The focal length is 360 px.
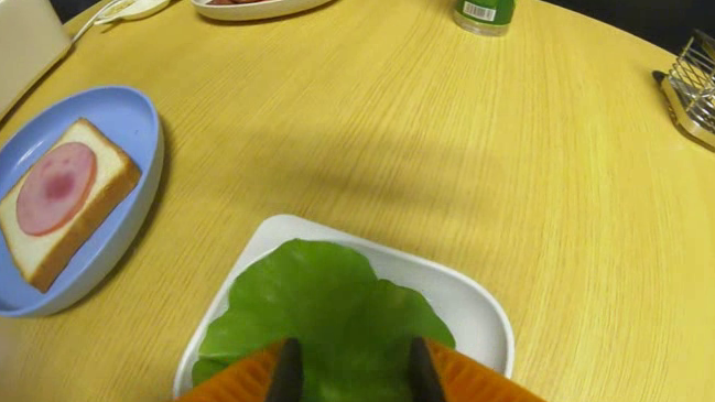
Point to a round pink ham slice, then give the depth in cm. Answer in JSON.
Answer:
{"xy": [56, 188], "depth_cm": 17.4}

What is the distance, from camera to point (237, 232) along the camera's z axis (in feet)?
0.618

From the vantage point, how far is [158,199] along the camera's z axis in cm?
20.2

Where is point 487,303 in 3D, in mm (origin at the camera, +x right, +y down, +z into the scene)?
(62, 56, 159)

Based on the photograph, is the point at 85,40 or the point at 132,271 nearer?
the point at 132,271

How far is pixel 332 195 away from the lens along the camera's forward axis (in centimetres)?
20.1

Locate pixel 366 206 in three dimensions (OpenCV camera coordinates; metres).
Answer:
(0.005, 0.003, 0.197)

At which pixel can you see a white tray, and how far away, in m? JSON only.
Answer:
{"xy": [467, 299], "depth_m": 0.161}

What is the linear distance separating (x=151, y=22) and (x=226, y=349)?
0.478 m

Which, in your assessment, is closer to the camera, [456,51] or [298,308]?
[298,308]

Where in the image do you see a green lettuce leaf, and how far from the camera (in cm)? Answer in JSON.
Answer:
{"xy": [329, 299], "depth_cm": 15.2}

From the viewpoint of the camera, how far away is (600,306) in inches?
6.14

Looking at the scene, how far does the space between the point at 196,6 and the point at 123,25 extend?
6.66 inches

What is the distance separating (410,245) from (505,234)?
0.054m

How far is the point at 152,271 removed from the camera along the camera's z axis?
174 mm

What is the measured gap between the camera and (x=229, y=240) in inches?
7.29

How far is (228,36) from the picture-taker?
1.052ft

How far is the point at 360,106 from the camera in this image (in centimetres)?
24.6

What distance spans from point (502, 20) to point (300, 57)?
0.663ft

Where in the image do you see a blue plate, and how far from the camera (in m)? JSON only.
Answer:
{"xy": [131, 117], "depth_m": 0.230}

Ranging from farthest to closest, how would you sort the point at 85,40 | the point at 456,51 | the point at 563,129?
the point at 85,40 > the point at 456,51 > the point at 563,129
